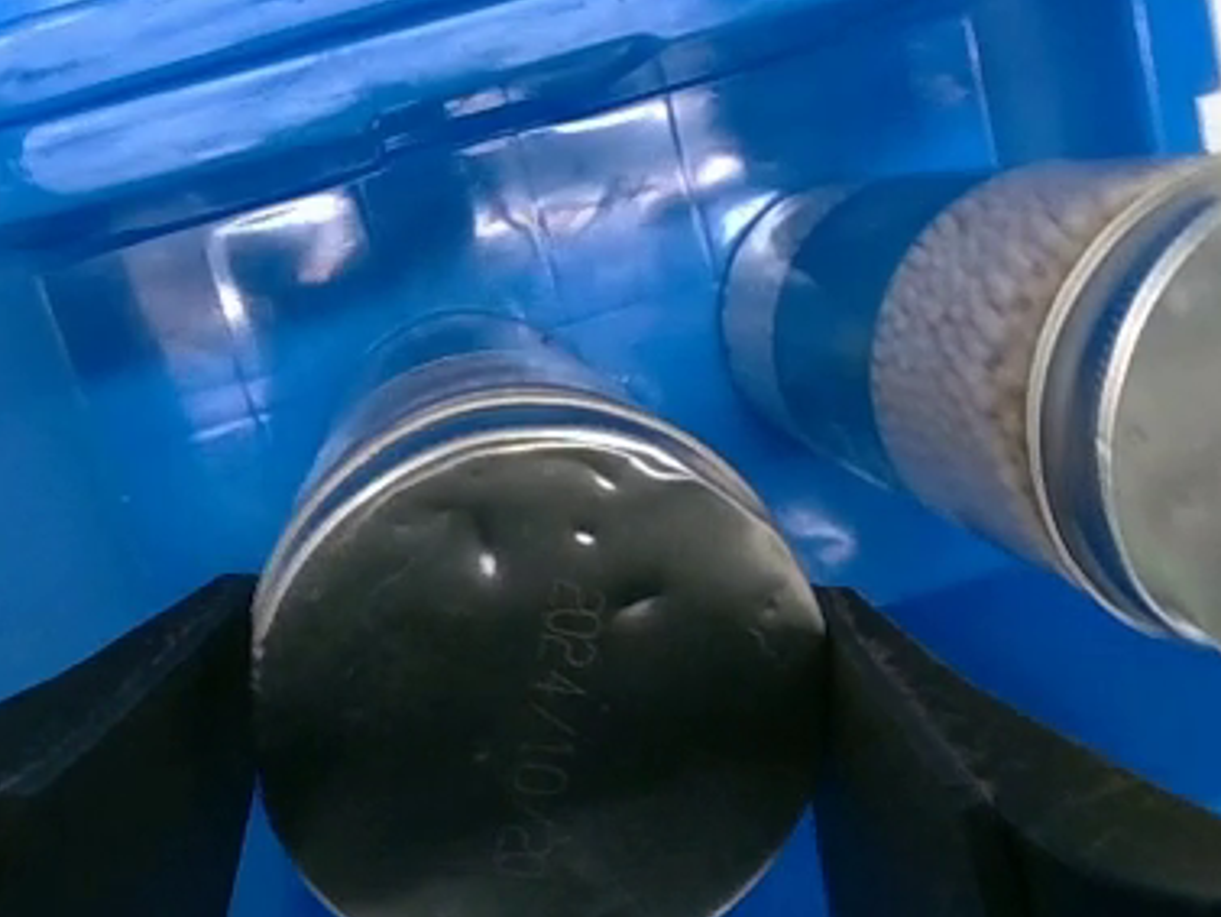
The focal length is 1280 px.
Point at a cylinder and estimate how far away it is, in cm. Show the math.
Pixel: (542, 633)
Opposite edges: (283, 539), (789, 828)
Span in pixels = √((789 − 283)² + (828 − 539)²) = 583 px
Physical span ≈ 5.9 cm
Depth = focal length × physical span / span in pixels = 1280 × 5.9 / 583 = 13.0 cm
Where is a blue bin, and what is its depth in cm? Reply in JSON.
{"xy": [66, 53], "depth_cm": 15.1}
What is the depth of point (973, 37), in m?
0.273
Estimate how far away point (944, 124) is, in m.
0.277
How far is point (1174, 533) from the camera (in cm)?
13.5
